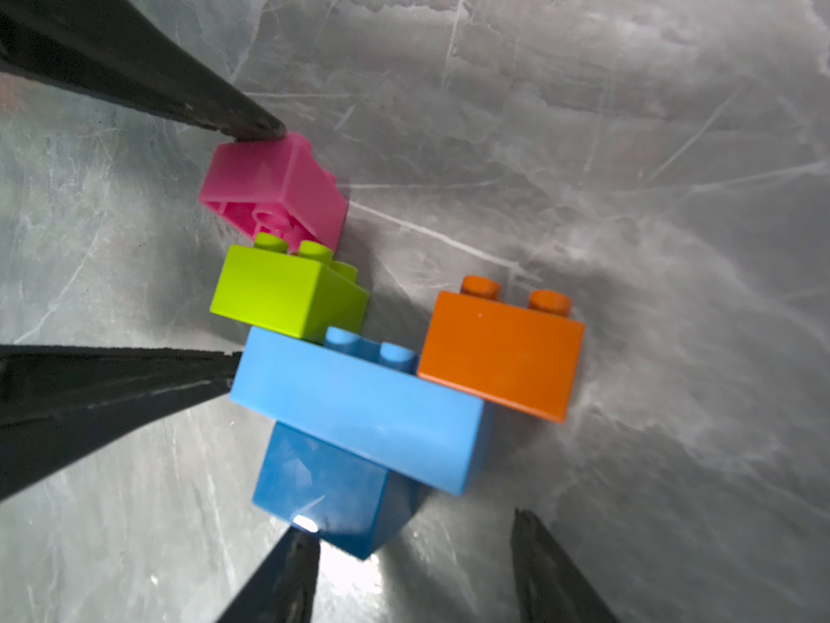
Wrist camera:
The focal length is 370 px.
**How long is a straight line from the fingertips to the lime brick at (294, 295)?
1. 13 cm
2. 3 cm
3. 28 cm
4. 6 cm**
4. 6 cm

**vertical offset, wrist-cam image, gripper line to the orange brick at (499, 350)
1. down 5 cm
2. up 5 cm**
2. up 5 cm

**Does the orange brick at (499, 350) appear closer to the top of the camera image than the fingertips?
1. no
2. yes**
2. yes

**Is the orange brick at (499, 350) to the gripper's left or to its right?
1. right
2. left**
1. right

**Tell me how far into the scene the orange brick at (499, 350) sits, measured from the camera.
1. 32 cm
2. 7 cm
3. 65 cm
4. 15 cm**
2. 7 cm

